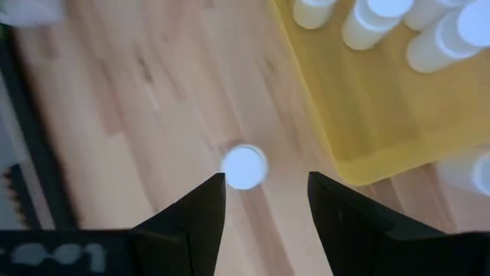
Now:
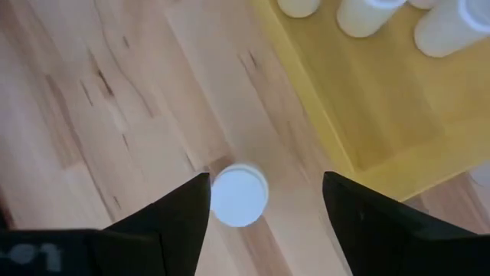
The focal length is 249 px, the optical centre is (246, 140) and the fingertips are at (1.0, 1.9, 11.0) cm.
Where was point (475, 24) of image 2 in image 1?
[448, 50]
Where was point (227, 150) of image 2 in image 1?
[239, 133]
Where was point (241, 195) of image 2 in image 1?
[245, 166]
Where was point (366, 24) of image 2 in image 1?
[362, 40]
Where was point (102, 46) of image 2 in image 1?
[146, 39]
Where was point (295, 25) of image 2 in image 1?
[304, 35]
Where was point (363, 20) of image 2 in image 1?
[359, 38]
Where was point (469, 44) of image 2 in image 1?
[446, 65]
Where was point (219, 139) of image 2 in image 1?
[233, 123]
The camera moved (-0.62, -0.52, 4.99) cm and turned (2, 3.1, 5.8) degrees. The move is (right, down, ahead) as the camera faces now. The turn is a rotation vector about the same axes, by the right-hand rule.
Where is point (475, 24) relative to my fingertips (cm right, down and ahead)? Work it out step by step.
Match in image 1: (448, 50)
Lens distortion: small
Without the rotation = (448, 50) rotated by (-2, -3.1, -5.8) degrees = (415, 45)
Parallax in x = 415 - 475 = -60 px
Pixels from centre = 415 - 246 = 169 px
Depth = (focal length × move right - pixels from centre × move ahead) / parallax = (249 × (-0.62) - 169 × 4.99) / (-60) = (-154.38 - 843.31) / (-60) = -997.69 / (-60) = 16.6 cm
Right of the camera = (x - centre x) × depth / focal length = (475 - 246) × 16.6 / 249 = 15.3 cm
Down from the camera = (y - centre y) × depth / focal length = (24 - 140) × 16.6 / 249 = -7.7 cm
Offset = (right, down, depth) - fingertips = (15.3, -7.7, 16.6) - (1.0, 1.9, 11.0) = (14.3, -9.6, 5.6) cm
Would the fingertips close on that exact spot? no
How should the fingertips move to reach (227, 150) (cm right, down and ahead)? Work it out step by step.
Match in image 1: (239, 133)
Lens distortion: small
Without the rotation = (239, 133) rotated by (-2, -3.1, -5.8) degrees = (225, 143)
Parallax in y = 143 - 150 = -7 px, too small to triangulate
Estimated depth ≈ 22.5 cm
Right of the camera = (x - centre x) × depth / focal length = (227 - 246) × 22.5 / 249 = -1.7 cm
Down from the camera = (y - centre y) × depth / focal length = (150 - 140) × 22.5 / 249 = 0.9 cm
Offset = (right, down, depth) - fingertips = (-1.7, 0.9, 22.5) - (1.0, 1.9, 11.0) = (-2.7, -1.0, 11.5) cm
Would the fingertips close on that exact spot? no
